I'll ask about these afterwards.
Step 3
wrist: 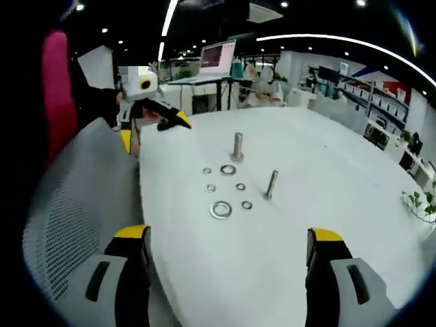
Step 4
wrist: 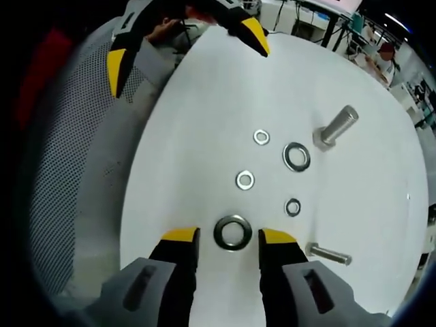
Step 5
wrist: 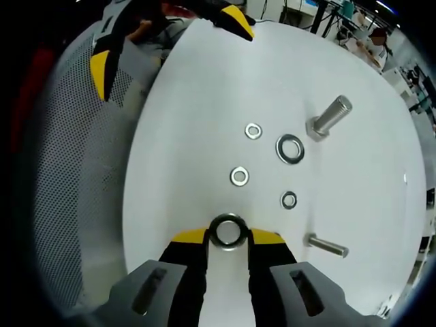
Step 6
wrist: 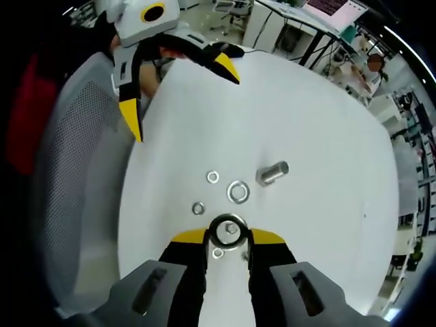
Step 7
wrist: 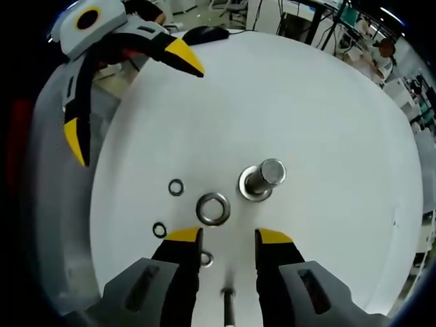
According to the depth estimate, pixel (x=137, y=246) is 0.135 m from the camera.
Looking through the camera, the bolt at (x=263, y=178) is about 0.089 m away.
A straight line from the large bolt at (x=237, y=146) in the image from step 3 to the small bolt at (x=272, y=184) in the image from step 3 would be 0.116 m long.
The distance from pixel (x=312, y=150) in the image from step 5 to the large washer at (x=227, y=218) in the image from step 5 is 0.126 m.
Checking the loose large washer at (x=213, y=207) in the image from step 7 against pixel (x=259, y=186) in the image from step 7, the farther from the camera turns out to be the loose large washer at (x=213, y=207) in the image from step 7.
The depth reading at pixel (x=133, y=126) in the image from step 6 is 0.125 m.
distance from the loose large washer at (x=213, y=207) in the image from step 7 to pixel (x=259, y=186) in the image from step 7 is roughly 0.060 m
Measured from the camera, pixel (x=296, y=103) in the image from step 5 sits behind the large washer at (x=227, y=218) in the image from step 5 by 0.034 m.
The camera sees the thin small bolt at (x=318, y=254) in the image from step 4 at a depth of 0.096 m.
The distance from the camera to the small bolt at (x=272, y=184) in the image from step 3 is 0.222 m.
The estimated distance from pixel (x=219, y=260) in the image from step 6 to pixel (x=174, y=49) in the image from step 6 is 0.324 m.
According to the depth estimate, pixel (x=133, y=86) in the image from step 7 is 0.205 m from the camera.
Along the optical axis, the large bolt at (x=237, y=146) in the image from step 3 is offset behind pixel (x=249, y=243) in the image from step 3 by 0.131 m.
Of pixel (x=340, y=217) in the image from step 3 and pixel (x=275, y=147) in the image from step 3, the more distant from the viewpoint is pixel (x=275, y=147) in the image from step 3.
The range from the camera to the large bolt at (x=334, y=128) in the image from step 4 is 0.117 m.
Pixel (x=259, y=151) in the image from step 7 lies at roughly 0.163 m from the camera.
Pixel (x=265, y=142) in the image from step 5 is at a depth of 0.152 m.
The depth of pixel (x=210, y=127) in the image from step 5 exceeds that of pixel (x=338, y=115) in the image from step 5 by 0.056 m.
